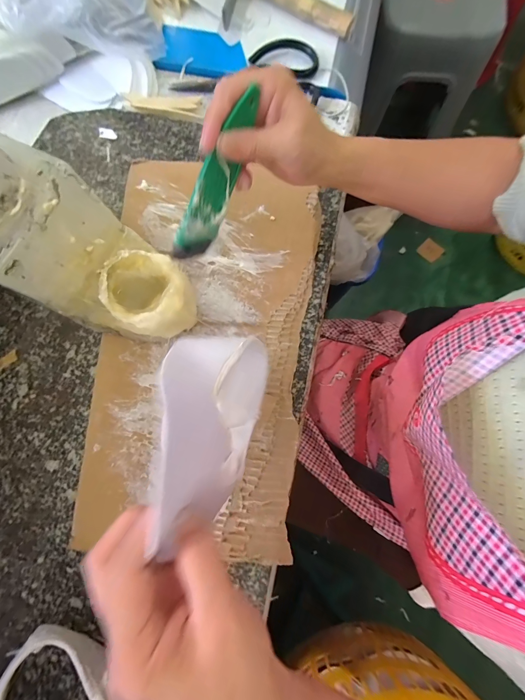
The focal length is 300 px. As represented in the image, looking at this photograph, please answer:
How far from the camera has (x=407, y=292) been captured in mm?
1136

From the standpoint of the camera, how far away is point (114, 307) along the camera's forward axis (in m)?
0.28

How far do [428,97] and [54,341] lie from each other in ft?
4.67

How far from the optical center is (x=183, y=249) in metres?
0.26

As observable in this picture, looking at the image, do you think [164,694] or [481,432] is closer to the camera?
[164,694]

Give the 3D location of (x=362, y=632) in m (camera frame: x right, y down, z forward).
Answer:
(0.156, 0.440, 0.474)

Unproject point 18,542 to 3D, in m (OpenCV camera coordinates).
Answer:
(-0.236, 0.186, 0.294)

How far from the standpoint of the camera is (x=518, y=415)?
191 millimetres

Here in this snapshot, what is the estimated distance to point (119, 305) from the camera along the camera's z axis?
287mm

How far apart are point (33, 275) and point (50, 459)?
18.8cm

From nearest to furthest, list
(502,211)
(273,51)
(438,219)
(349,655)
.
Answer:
(502,211) < (438,219) < (273,51) < (349,655)

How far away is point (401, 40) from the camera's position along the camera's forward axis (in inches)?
30.77

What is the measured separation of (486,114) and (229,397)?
1.66 m

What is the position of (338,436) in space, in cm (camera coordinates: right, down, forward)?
(9.9, 11.3, 39.3)

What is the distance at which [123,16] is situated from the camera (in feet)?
1.07

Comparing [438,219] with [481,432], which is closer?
[481,432]

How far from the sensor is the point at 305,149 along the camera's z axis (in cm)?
22.0

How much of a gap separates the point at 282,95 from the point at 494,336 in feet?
0.70

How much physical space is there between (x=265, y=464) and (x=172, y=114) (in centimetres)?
42.7

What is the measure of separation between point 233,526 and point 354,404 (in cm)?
20.7

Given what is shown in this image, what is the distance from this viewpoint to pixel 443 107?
3.653ft

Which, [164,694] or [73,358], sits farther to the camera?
[73,358]

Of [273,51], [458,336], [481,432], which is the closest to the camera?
[481,432]
